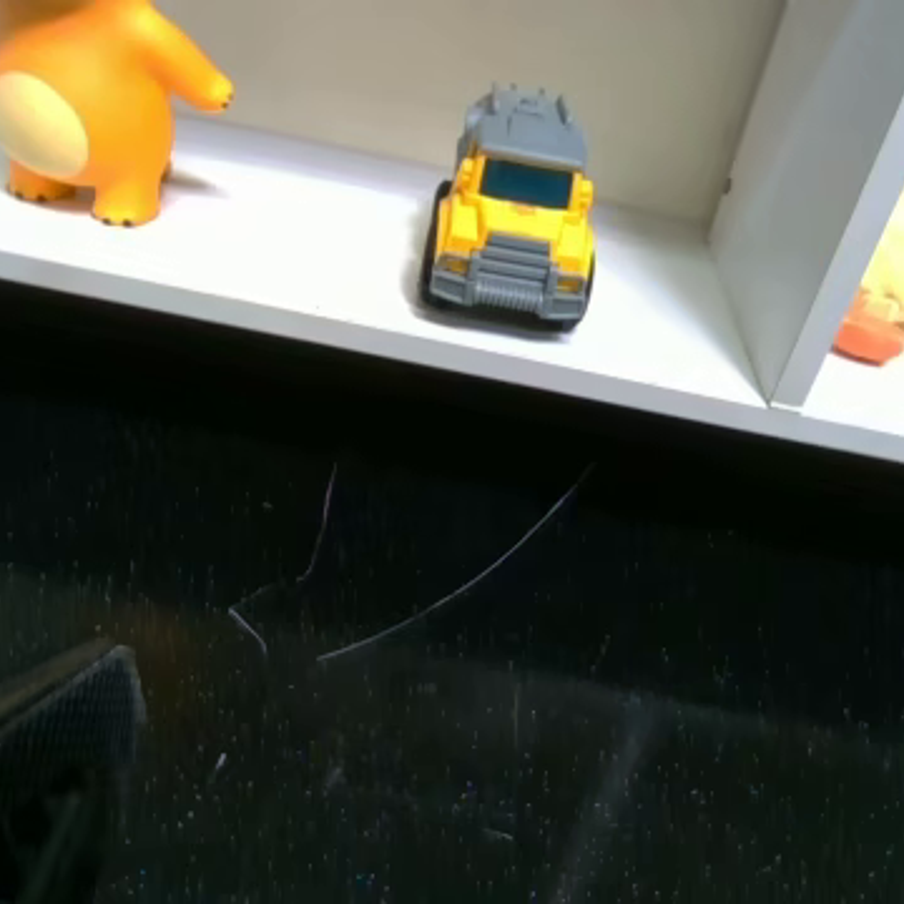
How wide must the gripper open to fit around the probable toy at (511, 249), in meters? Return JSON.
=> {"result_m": 0.056}
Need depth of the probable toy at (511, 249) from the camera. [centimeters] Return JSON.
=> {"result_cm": 28.7}
